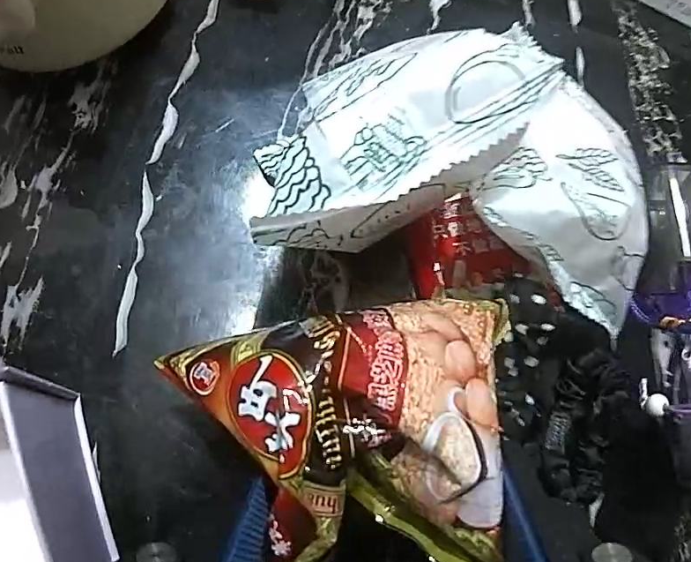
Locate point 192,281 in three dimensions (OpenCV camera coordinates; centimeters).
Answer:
(-5.3, 0.0, 18.3)

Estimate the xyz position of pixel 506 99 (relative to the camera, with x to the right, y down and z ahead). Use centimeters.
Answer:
(4.0, -4.7, 12.7)

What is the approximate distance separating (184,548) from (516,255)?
0.15 metres

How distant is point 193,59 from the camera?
0.681ft

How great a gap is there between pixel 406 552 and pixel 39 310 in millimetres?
154

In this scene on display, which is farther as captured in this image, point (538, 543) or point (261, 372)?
point (261, 372)

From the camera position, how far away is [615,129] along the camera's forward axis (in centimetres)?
18.8

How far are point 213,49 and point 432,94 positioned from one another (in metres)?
0.12

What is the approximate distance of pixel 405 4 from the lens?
9.31 inches

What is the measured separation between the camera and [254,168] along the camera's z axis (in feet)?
0.65

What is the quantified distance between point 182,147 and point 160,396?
92 mm

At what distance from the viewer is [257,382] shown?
102 mm

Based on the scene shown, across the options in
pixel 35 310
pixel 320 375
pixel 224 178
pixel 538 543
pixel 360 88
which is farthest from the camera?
pixel 224 178

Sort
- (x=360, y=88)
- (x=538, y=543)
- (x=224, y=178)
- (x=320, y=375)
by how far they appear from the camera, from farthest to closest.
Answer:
1. (x=224, y=178)
2. (x=360, y=88)
3. (x=320, y=375)
4. (x=538, y=543)

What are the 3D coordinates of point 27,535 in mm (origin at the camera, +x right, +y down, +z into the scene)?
(-109, 83, 144)

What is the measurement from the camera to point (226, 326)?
181 millimetres

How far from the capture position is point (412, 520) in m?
0.10

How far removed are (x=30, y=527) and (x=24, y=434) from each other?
62 millimetres

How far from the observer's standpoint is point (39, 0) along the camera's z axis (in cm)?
13.2

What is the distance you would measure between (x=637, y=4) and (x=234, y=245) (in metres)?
0.30

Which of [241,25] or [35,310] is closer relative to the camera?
[35,310]

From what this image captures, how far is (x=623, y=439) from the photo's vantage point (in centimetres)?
19.6

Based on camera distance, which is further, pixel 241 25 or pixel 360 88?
pixel 241 25
